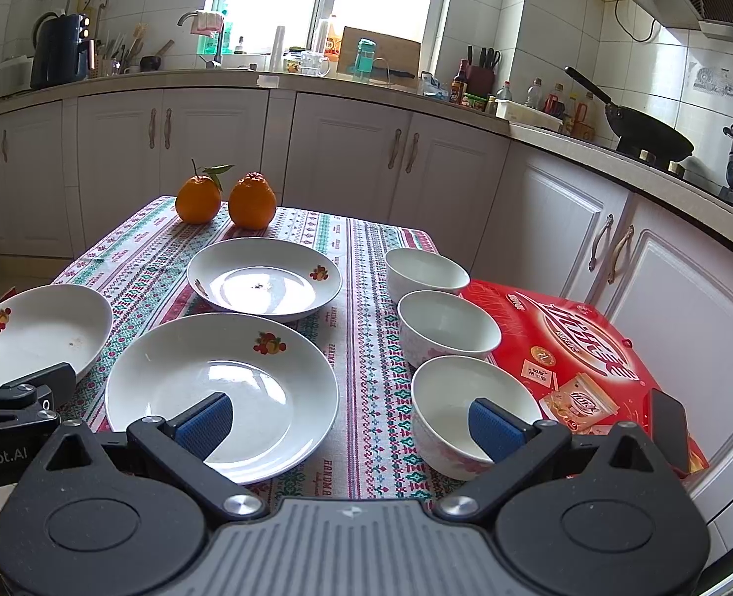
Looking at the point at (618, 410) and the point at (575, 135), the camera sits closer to the point at (618, 410).
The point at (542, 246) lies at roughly 38.9 in from the camera.
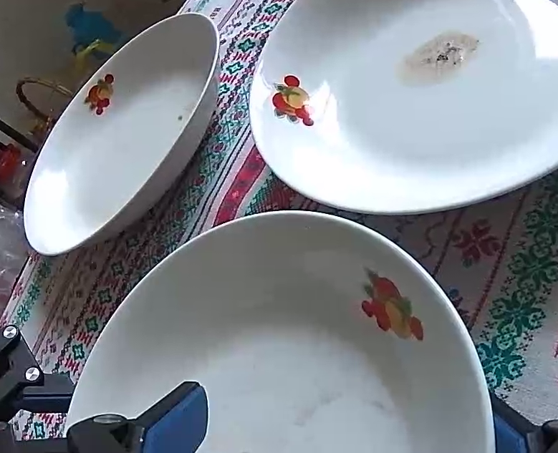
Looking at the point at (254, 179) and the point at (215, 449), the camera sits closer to the point at (215, 449).
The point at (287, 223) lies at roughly 6.9 in from the camera.
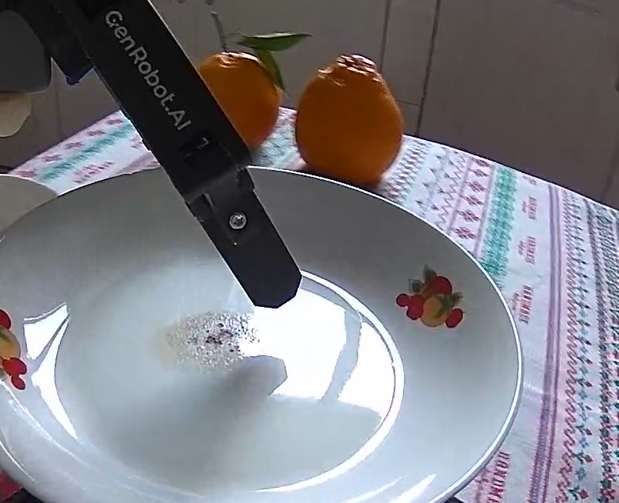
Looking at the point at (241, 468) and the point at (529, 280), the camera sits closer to the point at (241, 468).
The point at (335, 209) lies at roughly 8.6 in from the camera.
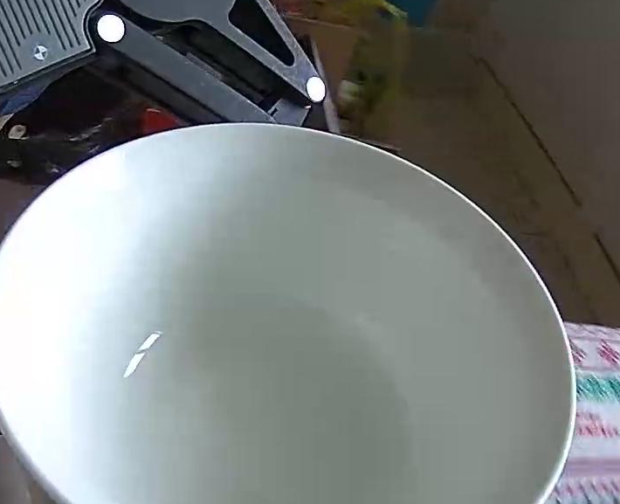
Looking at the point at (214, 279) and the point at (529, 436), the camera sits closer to the point at (529, 436).
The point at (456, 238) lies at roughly 5.6 in from the camera.
